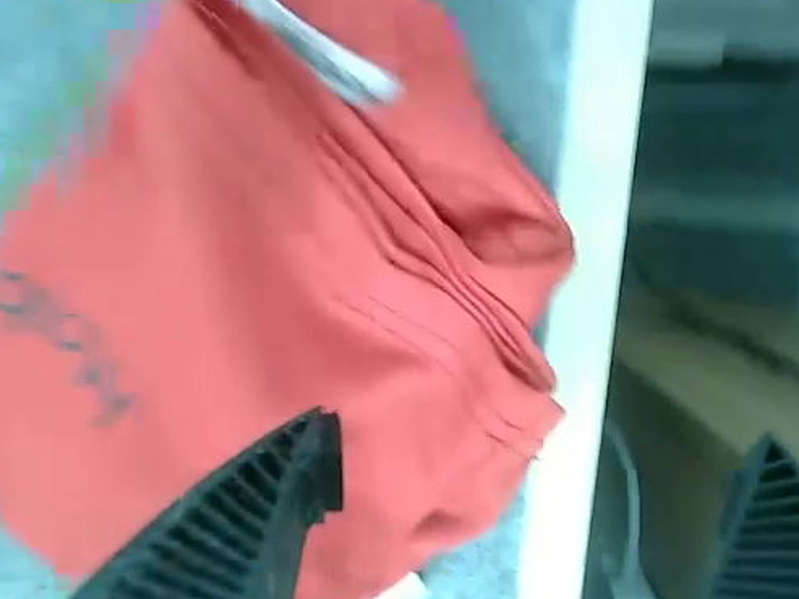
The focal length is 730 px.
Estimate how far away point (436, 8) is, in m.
0.190
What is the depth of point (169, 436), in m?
0.218
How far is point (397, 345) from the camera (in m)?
0.204
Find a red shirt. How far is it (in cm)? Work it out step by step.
Pixel: (250, 277)
Edges: (73, 161), (517, 486)
Apparent span = √((517 − 73)² + (486 − 161)²) = 550 px
True span ≈ 15.4 cm
Depth = focal length × true span / apparent span = 730 × 15.4 / 550 = 20.4 cm
